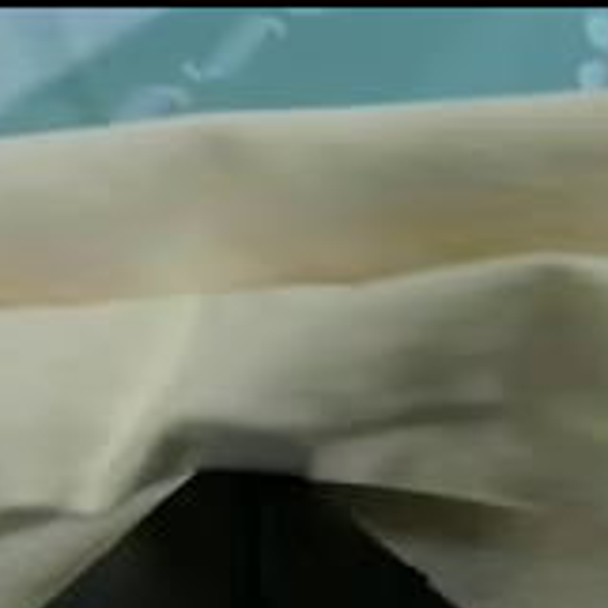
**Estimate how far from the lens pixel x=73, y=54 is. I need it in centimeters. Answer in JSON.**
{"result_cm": 19.1}

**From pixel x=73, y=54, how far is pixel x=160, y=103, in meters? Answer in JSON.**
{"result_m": 0.024}

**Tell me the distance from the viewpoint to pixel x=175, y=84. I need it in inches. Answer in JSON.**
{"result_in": 8.3}

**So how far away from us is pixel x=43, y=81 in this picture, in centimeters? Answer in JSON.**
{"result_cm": 18.8}

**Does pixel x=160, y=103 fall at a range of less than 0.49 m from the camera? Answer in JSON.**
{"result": true}

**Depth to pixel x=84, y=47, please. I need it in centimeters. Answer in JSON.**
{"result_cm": 19.3}

